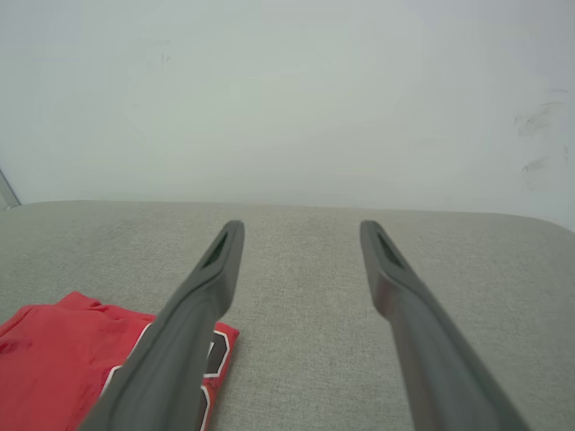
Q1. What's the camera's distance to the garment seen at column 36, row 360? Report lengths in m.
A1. ~0.239m.

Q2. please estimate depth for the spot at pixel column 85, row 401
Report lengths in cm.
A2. ~20.9cm.

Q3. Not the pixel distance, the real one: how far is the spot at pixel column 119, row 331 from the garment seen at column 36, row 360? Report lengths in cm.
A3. ~6.3cm.

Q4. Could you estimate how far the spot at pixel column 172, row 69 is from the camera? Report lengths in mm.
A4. ~626mm.

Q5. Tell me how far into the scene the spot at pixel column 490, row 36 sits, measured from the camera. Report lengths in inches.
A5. ~19.1in.

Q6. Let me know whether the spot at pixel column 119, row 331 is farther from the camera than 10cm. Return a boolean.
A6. True

